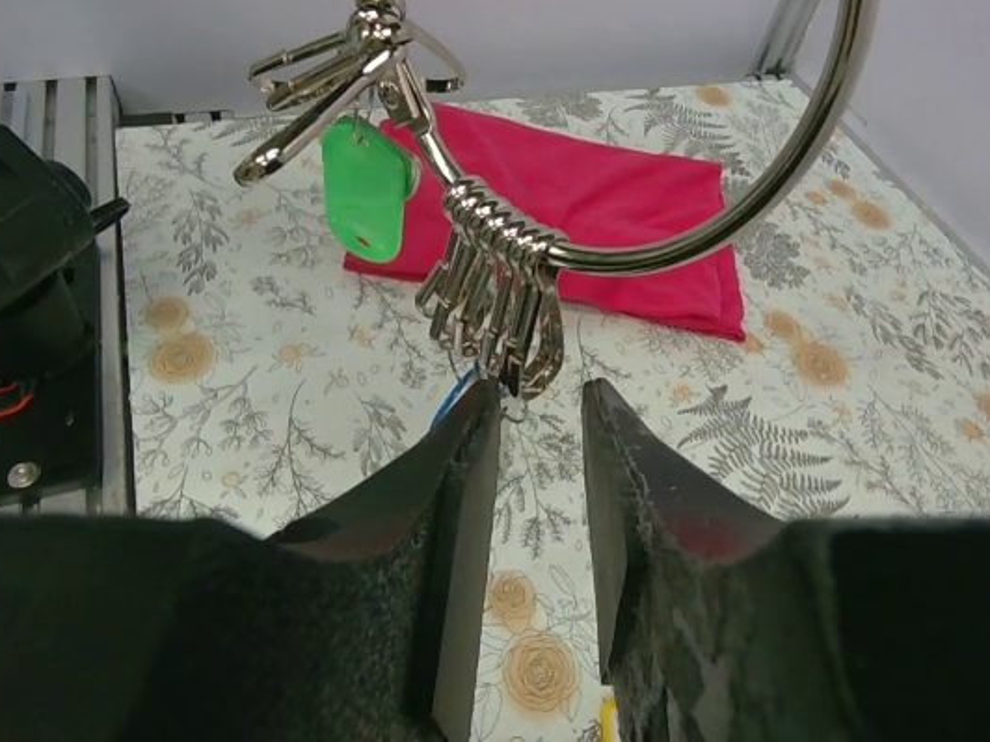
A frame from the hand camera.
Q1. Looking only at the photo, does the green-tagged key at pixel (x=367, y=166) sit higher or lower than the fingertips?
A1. higher

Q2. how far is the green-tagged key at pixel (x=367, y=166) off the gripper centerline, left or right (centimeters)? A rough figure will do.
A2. 4 centimeters left

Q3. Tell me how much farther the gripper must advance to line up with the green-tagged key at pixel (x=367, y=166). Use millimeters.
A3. ~41 millimeters

